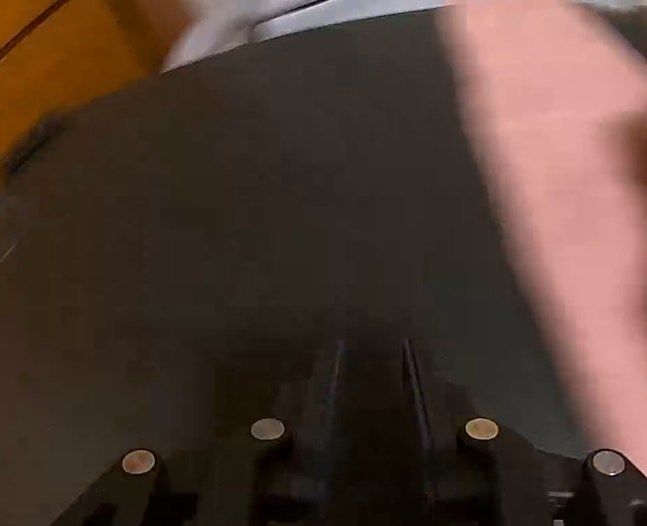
**In this picture, how far from the camera is point (444, 151)? Roughly is fine. Tell me briefly.**
Roughly 20 cm.

**Work out how far point (103, 276) is from the camera's viewpoint. Roughly is fine. Tell me briefly.**
I'd say 24 cm.

**How far away from the viewer does point (596, 145) sit? Roughly is fine. Tell me briefly.**
It's about 16 cm away.

**Camera-to-point (635, 288) range? Roughly is fine. Tell me briefly.**
Roughly 12 cm.

**What depth would a depth sensor at the camera report for point (346, 283)? Roughly is fine. Tell me briefly.**
Point (346, 283) sits about 18 cm away.

